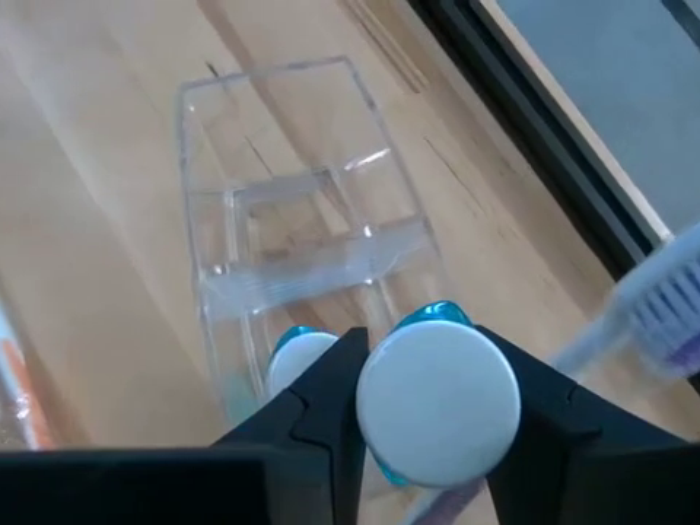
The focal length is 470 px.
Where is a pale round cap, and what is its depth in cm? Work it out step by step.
Position in the image: (436, 384)
Endpoints: (438, 321), (438, 486)
Size in pixels = 486 − 321 = 165 px
Actual size ≈ 2.3 cm
Distance = focal length × actual size / size in pixels = 470 × 2.3 / 165 = 6.6 cm
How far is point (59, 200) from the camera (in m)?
0.199
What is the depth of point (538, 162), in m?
0.225
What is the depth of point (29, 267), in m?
0.191
